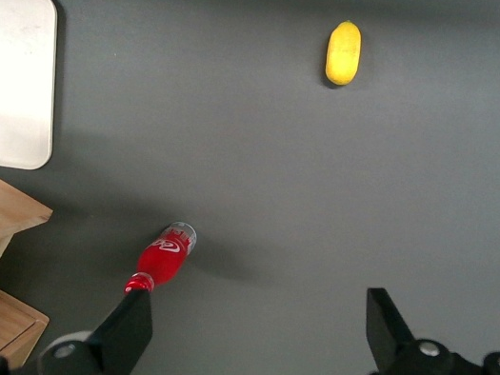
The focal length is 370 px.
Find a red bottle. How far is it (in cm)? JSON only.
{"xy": [162, 259], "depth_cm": 47.0}
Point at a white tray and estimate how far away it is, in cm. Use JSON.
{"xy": [11, 19], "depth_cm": 54.1}
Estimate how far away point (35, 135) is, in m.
0.57
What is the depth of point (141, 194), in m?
0.59
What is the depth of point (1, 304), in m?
0.58
